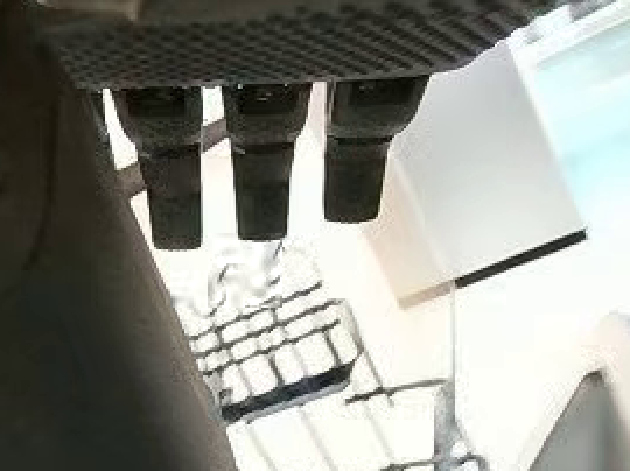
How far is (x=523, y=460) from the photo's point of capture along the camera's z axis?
41.4cm

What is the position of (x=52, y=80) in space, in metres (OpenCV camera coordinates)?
(-0.019, -0.011, 0.052)

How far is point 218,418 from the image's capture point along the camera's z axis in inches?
3.11

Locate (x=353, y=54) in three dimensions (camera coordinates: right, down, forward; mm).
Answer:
(3, -18, 79)

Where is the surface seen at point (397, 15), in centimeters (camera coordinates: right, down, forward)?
(0.7, -1.8, 6.8)

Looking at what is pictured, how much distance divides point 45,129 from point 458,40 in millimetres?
42

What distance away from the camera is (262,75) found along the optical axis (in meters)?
0.09

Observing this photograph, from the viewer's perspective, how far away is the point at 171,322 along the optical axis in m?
0.07

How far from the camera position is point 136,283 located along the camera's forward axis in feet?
0.20

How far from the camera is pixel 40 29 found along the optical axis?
5.2 cm

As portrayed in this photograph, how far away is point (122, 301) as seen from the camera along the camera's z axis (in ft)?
0.20

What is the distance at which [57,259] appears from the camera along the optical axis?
54 mm

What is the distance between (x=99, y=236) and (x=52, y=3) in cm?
1.7

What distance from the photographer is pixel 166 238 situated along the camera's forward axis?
174 millimetres
